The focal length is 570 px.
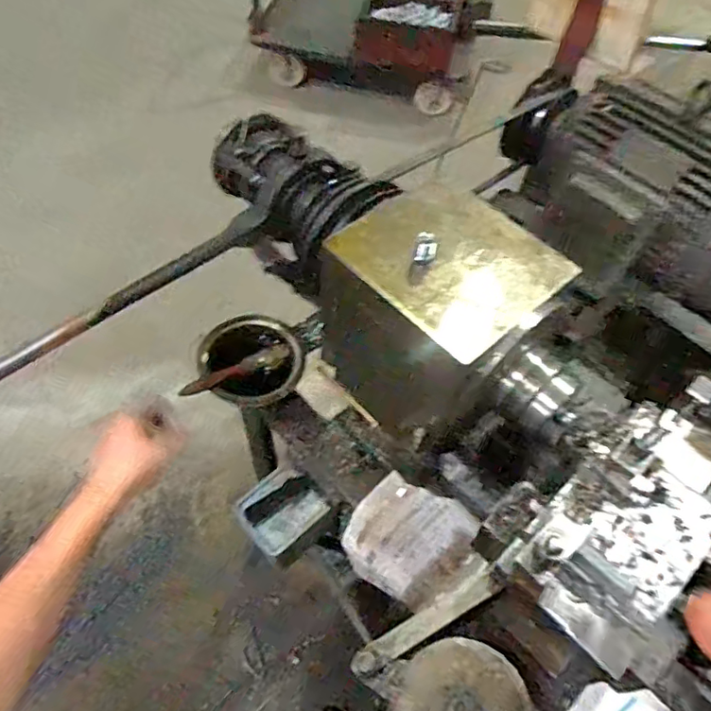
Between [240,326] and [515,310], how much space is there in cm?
36.0

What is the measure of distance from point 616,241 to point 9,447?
0.696 meters

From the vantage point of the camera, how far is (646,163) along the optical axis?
64.5 cm

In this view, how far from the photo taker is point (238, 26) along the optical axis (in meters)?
2.514

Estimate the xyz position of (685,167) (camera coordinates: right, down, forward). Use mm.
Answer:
(373, -212, 638)

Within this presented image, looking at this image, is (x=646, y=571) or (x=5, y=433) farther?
(x=5, y=433)

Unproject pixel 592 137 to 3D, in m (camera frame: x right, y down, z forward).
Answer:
(0.276, -0.254, 0.659)

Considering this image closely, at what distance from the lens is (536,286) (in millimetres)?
488

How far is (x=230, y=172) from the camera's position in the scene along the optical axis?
670 mm

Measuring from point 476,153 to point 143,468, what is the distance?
1161mm

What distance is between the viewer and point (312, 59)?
2.628 metres

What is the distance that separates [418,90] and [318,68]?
0.530 meters

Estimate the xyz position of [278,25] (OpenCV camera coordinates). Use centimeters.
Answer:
(-33.6, -144.3, 247.0)

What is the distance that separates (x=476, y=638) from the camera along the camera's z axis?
0.458 metres

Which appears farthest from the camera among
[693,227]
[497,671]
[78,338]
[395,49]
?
[395,49]

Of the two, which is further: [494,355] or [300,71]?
[300,71]

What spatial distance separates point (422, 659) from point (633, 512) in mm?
216

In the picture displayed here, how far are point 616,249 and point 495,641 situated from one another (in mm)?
433

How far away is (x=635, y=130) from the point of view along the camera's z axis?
661 mm

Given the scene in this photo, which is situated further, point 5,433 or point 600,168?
point 600,168

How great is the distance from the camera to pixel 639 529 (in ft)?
1.552

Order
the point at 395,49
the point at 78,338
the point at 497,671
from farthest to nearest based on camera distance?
1. the point at 395,49
2. the point at 78,338
3. the point at 497,671

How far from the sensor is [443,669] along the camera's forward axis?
1.420 ft
